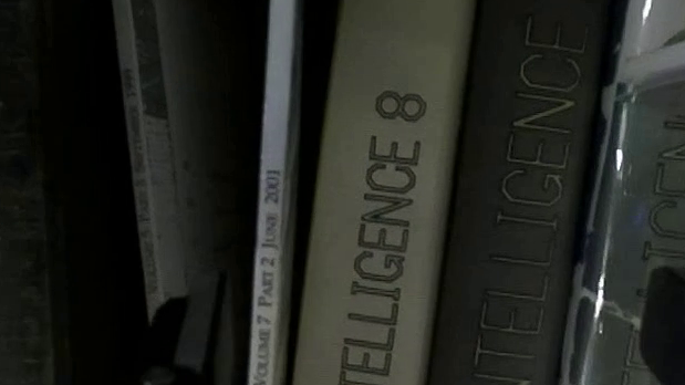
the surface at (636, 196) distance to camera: 224 mm
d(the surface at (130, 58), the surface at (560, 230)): 136 mm
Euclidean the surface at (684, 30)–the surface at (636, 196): 48 mm
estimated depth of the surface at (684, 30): 218 mm
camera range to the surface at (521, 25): 227 mm
